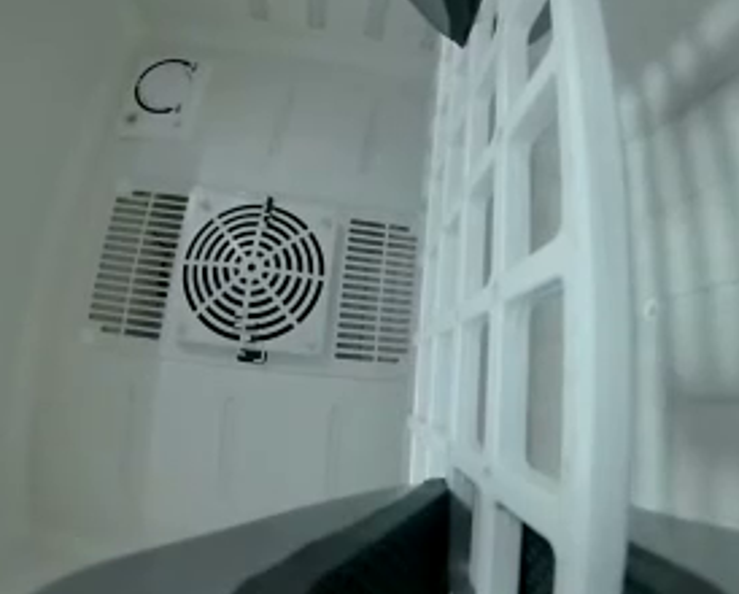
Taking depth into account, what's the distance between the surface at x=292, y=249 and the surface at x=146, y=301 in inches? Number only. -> 3.5
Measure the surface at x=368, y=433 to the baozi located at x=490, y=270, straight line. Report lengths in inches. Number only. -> Not in this picture.
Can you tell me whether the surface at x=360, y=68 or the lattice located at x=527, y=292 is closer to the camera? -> lattice located at x=527, y=292
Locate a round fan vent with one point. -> x=257, y=274
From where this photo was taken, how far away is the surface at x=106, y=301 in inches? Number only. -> 9.0
